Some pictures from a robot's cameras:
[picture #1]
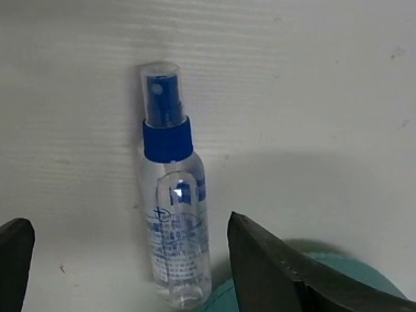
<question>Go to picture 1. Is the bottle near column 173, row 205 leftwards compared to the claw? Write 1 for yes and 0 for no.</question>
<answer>0</answer>
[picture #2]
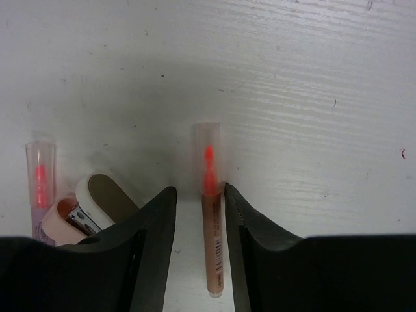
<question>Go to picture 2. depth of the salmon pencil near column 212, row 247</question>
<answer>Around 156 millimetres.</answer>
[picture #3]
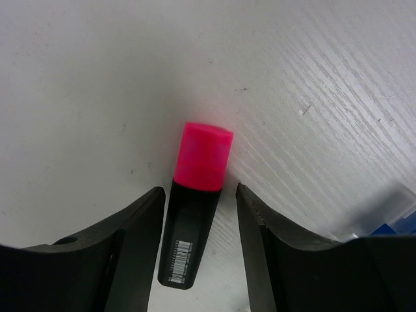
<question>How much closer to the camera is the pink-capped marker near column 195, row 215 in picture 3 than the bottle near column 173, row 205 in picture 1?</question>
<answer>69 millimetres.</answer>
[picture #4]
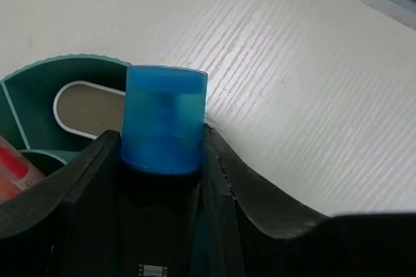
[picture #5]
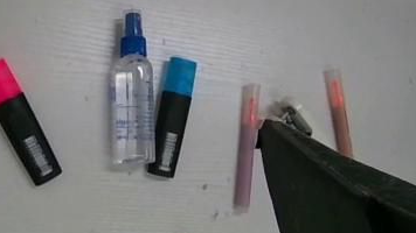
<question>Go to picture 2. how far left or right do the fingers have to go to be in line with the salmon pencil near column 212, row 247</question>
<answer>Right 7 millimetres.</answer>
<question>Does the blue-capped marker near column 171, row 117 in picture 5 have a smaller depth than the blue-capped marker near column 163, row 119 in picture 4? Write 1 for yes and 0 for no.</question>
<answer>0</answer>
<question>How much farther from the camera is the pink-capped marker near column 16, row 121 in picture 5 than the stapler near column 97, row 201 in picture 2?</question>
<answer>227 millimetres.</answer>
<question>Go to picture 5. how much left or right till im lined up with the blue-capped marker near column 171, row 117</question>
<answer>Right 32 millimetres.</answer>
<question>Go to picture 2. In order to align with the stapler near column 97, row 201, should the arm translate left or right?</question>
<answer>Left.</answer>
